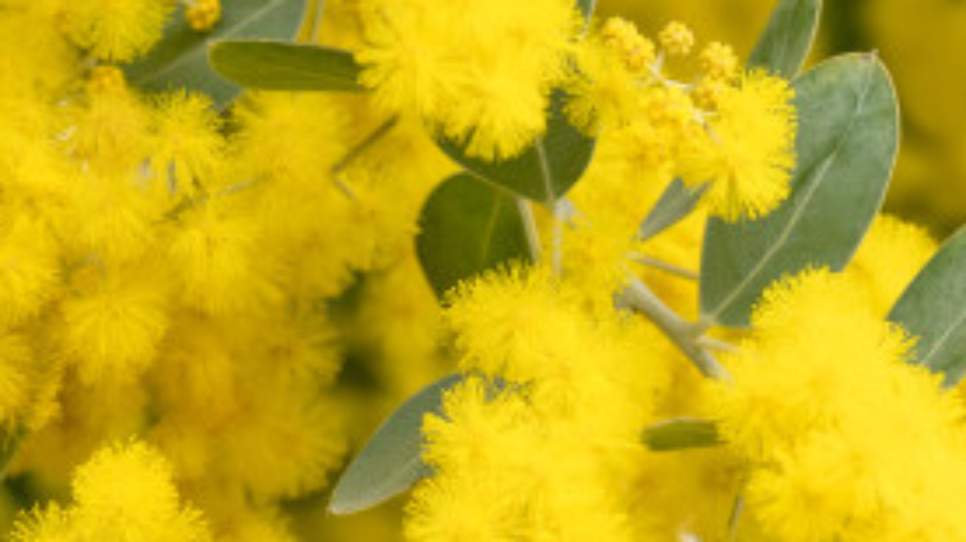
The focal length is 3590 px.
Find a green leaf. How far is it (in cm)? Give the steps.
Pixel: (813, 190)
Endpoints: (722, 323), (890, 75)
Span in pixels = √((890 - 722)² + (323 - 75)²) = 300 px
Physical span ≈ 1.9 cm
Distance from the camera = focal length × physical span / span in pixels = 3590 × 1.9 / 300 = 22.7 cm
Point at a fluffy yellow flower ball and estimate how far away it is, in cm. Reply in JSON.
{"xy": [463, 12], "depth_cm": 22.0}
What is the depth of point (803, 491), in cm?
21.3
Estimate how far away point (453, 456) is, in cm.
22.1
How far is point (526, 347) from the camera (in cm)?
22.3
